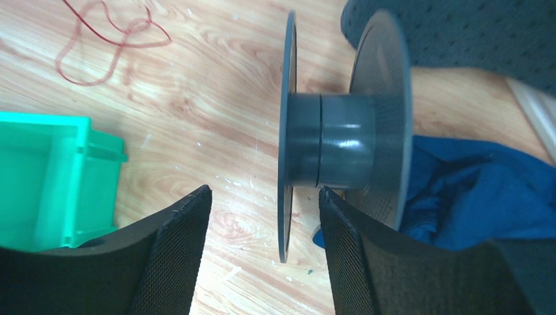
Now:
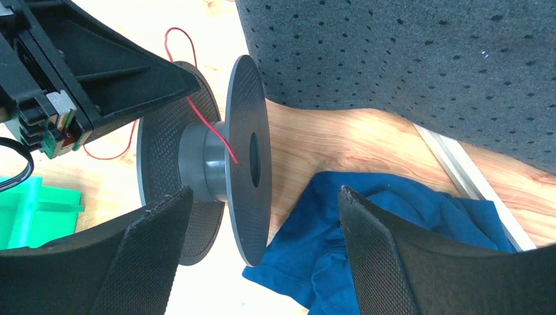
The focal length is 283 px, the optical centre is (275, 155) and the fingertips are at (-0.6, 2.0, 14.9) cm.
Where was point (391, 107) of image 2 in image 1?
[508, 68]
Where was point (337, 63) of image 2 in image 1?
[478, 7]
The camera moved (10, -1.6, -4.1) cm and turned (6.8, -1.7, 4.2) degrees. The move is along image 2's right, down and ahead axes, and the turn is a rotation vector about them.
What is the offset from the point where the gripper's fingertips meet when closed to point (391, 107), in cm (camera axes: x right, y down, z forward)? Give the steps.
In image 1: (508, 68)
Lens distortion: small
With the camera's turn undone = (508, 68) rotated by (-6.8, 1.7, -4.2) degrees = (509, 85)
Parallax in x = 509 − 391 = 118 px
Pixels from centre = 509 − 275 = 234 px
Depth = (focal length × move right − pixels from centre × move ahead) ÷ parallax = (283 × 10 − 234 × (-4.1)) ÷ 118 = (2830 − (-959.4)) ÷ 118 = 3789.4 ÷ 118 = 32.1 cm
Right of the camera ≈ 13.3 cm
Down from the camera ≈ -5.5 cm
Offset = (right, down, depth) − fingertips = (13.3, -5.5, 32.1) − (-0.6, 2.0, 14.9) = (13.9, -7.5, 17.2) cm
Between the fingers? no
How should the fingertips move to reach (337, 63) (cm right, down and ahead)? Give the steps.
In image 1: (478, 7)
Lens distortion: small
With the camera's turn undone = (478, 7) rotated by (-6.8, 1.7, -4.2) degrees = (469, 31)
Parallax in x = 469 − 337 = 132 px
Pixels from centre = 469 − 275 = 194 px
Depth = (focal length × move right − pixels from centre × move ahead) ÷ parallax = (283 × 10 − 194 × (-4.1)) ÷ 132 = (2830 − (-795.4)) ÷ 132 = 3625.4 ÷ 132 = 27.5 cm
Right of the camera = (x − centre x) × depth ÷ focal length = (337 − 275) × 27.5 ÷ 283 = 6.0 cm
Down from the camera = (y − centre y) × depth ÷ focal length = (63 − 155) × 27.5 ÷ 283 = -8.9 cm
Offset = (right, down, depth) − fingertips = (6.0, -8.9, 27.5) − (-0.6, 2.0, 14.9) = (6.6, -10.9, 12.6) cm
Between the fingers? no
